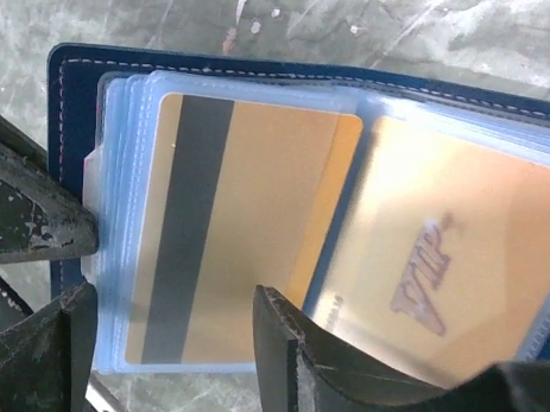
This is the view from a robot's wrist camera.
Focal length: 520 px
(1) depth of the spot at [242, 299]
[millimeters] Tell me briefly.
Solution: The range from the camera to the spot at [242, 299] is 155 mm.
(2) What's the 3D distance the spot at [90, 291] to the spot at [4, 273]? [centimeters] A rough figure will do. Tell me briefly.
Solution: A string stretched from the spot at [90, 291] to the spot at [4, 273] would measure 21 cm.
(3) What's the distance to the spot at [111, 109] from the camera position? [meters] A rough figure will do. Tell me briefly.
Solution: The spot at [111, 109] appears at a camera distance of 0.12 m.
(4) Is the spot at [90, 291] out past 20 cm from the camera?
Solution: No
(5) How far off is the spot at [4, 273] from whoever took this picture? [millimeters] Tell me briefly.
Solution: The range from the camera to the spot at [4, 273] is 301 mm.
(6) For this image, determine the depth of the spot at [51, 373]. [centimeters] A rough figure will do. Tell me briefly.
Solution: The range from the camera to the spot at [51, 373] is 9 cm.
